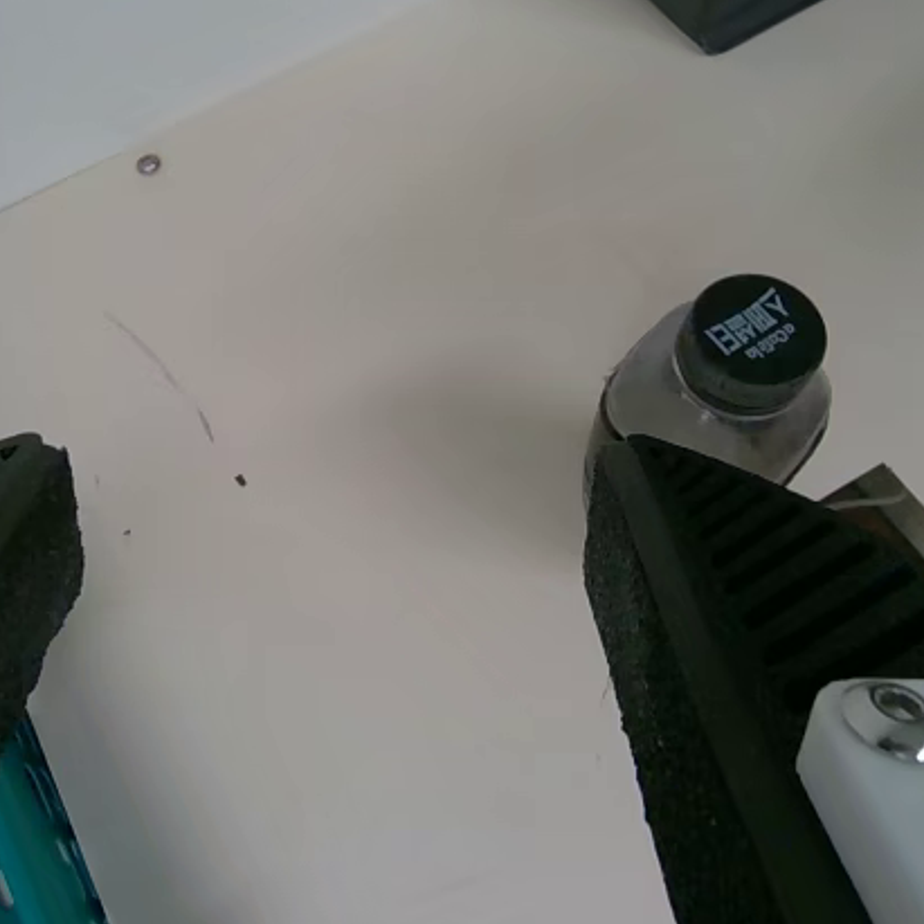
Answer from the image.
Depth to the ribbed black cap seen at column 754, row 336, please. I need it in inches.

Relative to the camera, the ribbed black cap seen at column 754, row 336 sits at a depth of 9.8 inches.

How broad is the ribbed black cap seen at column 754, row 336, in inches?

To fit around the ribbed black cap seen at column 754, row 336, the fingers should spread 1.5 inches.

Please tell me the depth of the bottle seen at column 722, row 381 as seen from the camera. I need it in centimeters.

The bottle seen at column 722, row 381 appears at a camera distance of 24.7 centimeters.

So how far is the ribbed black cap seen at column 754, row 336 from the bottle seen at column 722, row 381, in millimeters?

Straight-line distance, the ribbed black cap seen at column 754, row 336 to the bottle seen at column 722, row 381: 16 millimeters.

